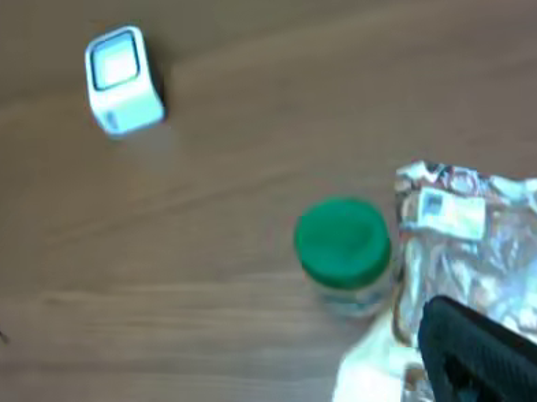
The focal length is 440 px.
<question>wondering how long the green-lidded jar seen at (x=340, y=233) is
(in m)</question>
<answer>Around 0.090 m</answer>
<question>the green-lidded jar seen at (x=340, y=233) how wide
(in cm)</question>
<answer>Around 6.0 cm</answer>
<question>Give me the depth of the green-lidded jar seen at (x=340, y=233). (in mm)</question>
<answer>Around 310 mm</answer>
